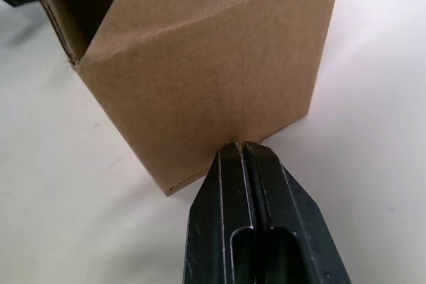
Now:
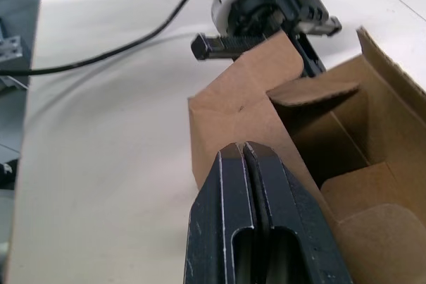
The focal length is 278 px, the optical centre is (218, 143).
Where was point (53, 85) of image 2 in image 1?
out of view
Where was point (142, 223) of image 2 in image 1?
[25, 141]
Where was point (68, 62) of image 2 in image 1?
out of view
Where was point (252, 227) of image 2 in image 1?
on the gripper
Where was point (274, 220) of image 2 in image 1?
on the gripper
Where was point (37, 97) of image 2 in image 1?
out of view
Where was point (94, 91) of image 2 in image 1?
out of view
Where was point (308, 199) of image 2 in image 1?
on the gripper
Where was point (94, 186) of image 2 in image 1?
out of view
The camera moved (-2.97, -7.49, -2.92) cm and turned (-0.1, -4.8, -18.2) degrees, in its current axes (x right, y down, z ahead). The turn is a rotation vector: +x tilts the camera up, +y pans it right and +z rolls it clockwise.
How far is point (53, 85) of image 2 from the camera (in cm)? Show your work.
Match in image 1: out of view, so can't triangulate
Depth by eye ≈ 23.0 cm
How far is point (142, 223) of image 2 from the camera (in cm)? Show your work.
Match in image 1: (25, 141)
Lens distortion: small
With the camera's turn undone = (25, 141) rotated by (0.1, 4.8, 18.2) degrees = (67, 87)
Disparity in y = 87 - 223 = -136 px
Pixels from centre = 87 - 143 = -56 px
Depth = (focal length · move down - pixels from centre · move ahead) / disparity = (278 · (-7.49) - (-56) · (-2.92)) / (-136) = (-2082.22 - 163.52) / (-136) = -2245.74 / (-136) = 16.5 cm
